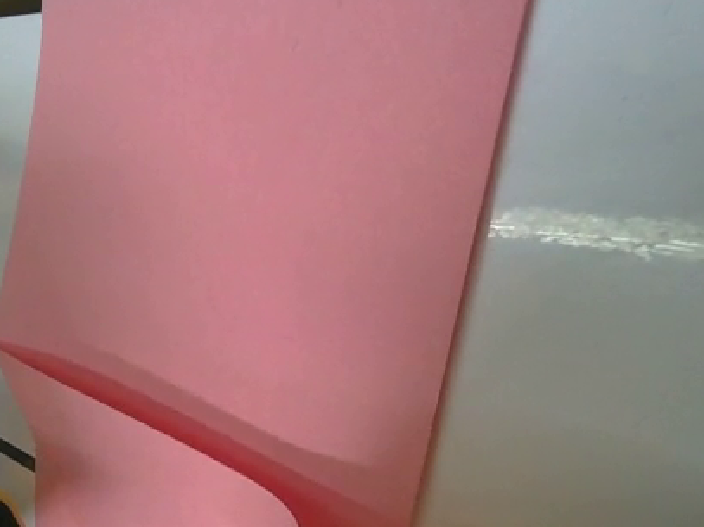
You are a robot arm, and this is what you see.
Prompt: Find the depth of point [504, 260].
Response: That's 84 mm.

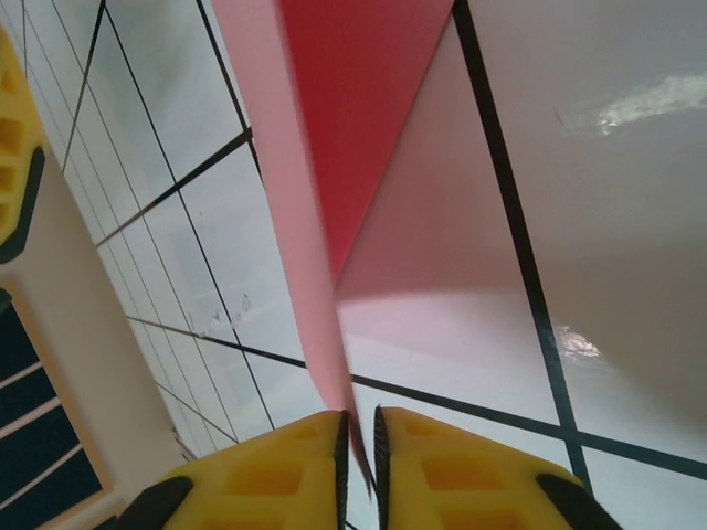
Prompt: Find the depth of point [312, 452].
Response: That's 70 mm.

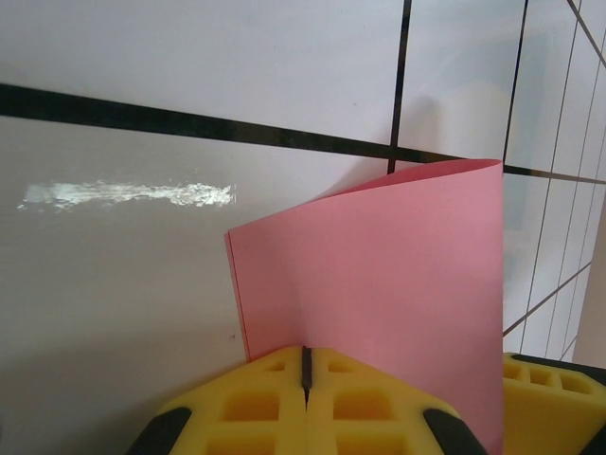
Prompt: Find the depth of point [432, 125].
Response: That's 125 mm.

